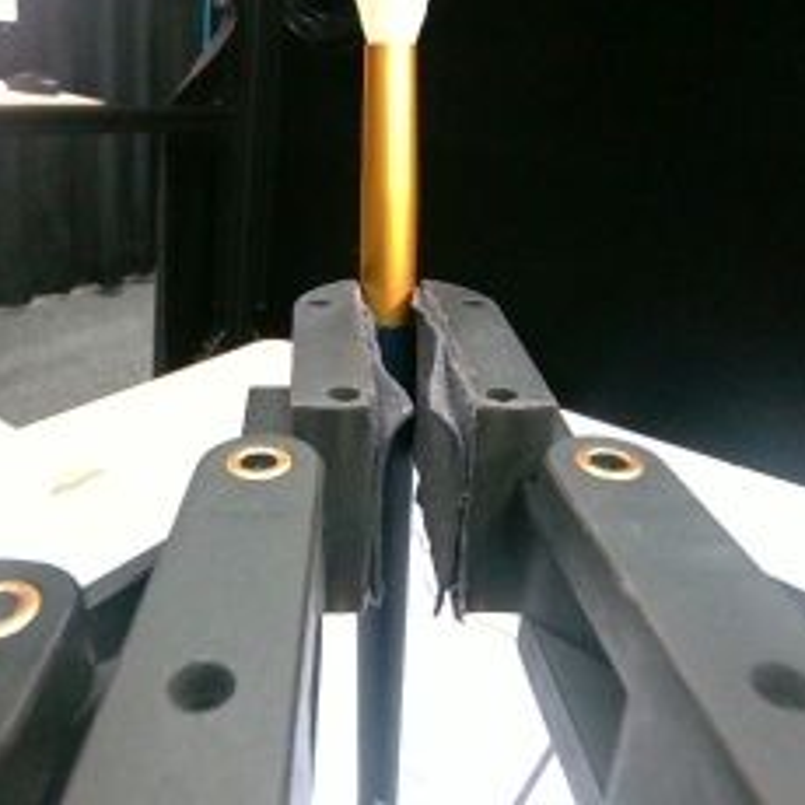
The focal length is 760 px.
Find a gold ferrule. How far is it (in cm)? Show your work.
Location: (390, 103)
Opposite edges: (390, 47), (390, 323)
Size in pixels = 323 - 47 = 276 px
Real size ≈ 3.9 cm
Depth = focal length * real size / size in pixels = 760 * 3.9 / 276 = 10.7 cm
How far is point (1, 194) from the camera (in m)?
2.236
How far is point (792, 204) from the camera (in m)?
0.891
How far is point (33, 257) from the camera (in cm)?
238.5
